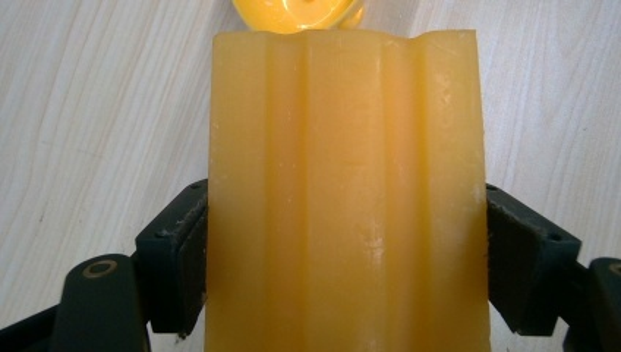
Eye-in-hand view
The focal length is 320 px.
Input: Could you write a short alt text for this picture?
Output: A gripper's black fingers hold a grooved, yellowish-orange block above a pale wood-grain surface.
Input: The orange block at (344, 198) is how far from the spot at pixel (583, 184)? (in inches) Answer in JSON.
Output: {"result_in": 6.8}
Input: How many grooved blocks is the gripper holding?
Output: The gripper is holding one grooved block.
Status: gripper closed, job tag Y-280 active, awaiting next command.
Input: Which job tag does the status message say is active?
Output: The active job tag is Y-280.
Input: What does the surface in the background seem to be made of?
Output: Pale wood or wood-look laminate
